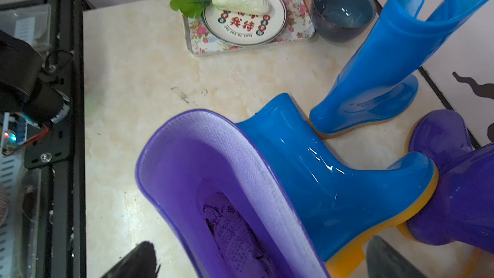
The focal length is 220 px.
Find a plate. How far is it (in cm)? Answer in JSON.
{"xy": [241, 29], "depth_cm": 51.5}
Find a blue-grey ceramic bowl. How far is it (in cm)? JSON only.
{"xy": [342, 5], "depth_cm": 53.1}
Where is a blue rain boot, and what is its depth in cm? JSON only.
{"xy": [373, 91], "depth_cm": 27.1}
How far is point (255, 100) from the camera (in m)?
0.455
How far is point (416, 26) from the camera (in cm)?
18.1
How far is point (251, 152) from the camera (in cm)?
13.5
